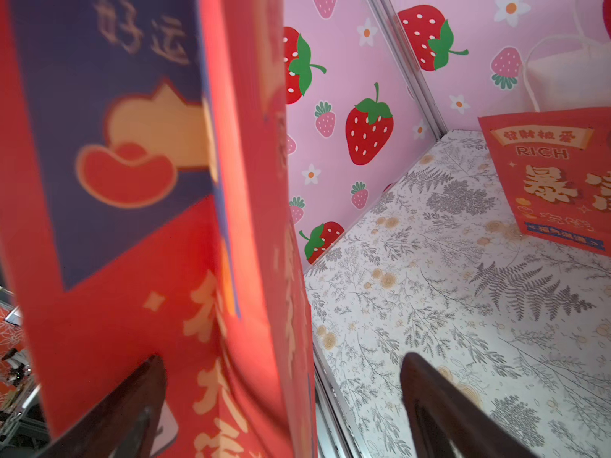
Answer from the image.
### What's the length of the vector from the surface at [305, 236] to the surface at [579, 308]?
Looks like 63.0 cm.

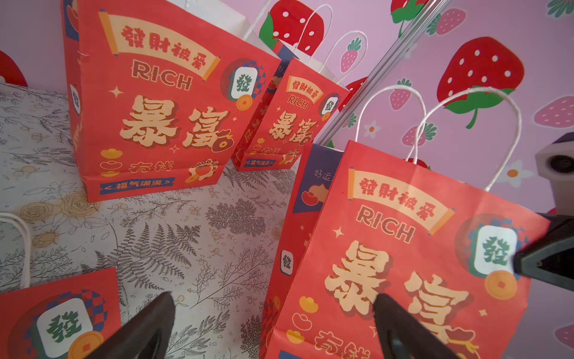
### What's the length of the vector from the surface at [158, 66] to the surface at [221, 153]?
Looks like 17.0 cm.

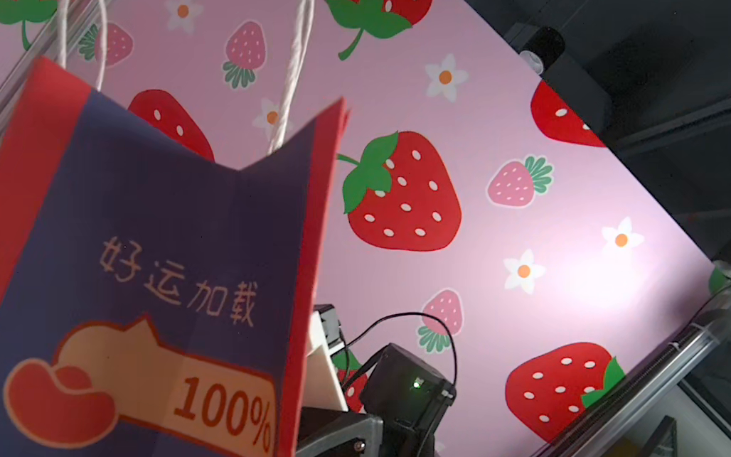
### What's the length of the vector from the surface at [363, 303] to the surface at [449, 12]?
Looks like 40.4 cm.

